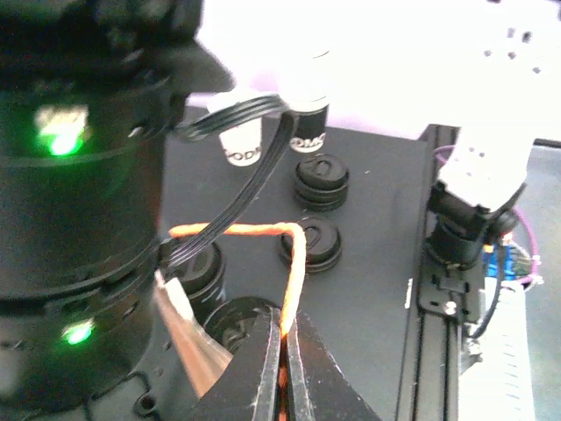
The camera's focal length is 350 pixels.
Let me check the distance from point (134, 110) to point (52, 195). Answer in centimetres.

Around 2.2 cm.

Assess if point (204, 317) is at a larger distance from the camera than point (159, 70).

yes

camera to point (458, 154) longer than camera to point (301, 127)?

no

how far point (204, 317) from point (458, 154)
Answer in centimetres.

~31.1 cm

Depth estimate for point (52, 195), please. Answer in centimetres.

Roughly 6.4 cm from the viewpoint.

